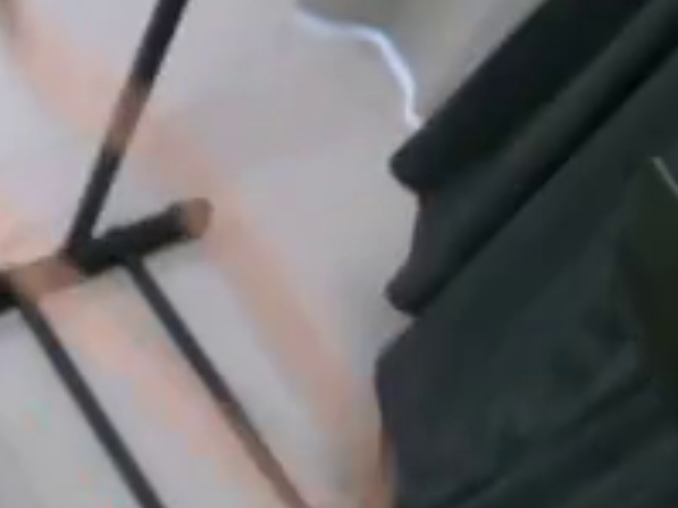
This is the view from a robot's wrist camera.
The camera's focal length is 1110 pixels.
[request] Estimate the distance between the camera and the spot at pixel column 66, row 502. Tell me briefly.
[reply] Close to 106.5 cm.
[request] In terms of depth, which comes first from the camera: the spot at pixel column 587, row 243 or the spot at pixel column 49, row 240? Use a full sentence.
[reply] The nearer one is the spot at pixel column 587, row 243.
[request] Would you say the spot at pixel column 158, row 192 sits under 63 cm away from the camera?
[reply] Nope
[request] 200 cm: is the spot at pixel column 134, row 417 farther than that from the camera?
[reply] Nope
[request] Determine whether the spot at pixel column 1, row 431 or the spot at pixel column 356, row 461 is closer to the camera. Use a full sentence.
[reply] The spot at pixel column 1, row 431 is the nearer one.
